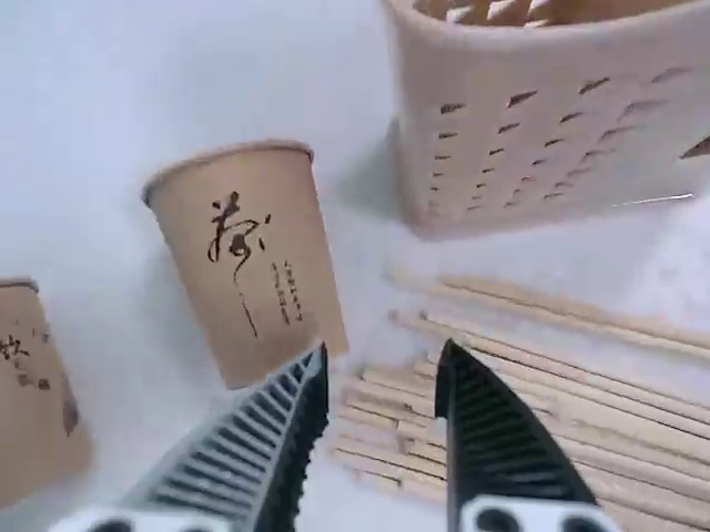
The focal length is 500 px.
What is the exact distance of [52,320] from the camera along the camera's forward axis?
0.26m

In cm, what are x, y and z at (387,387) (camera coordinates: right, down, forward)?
(1.6, 5.6, 23.2)

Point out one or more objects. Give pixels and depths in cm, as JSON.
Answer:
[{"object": "basket", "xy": [533, 133], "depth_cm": 13.6}, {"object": "wooden chopsticks", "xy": [555, 378], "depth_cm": 22.4}]

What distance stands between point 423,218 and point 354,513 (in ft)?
0.45

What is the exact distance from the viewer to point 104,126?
0.27 meters

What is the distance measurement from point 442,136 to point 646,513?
189 millimetres

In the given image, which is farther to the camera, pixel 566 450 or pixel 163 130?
pixel 163 130

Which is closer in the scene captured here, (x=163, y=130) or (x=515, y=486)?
(x=515, y=486)

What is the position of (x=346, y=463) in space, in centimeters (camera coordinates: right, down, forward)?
(-0.3, 9.0, 23.0)

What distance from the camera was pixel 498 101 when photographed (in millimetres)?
115

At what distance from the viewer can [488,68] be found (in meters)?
0.10

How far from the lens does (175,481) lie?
8.5 centimetres

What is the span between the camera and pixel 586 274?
230 mm

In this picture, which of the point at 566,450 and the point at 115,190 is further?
the point at 115,190

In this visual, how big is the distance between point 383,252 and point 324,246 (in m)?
0.05

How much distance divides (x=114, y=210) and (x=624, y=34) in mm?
243

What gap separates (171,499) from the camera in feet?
0.27

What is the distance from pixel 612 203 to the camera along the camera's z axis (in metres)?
0.23
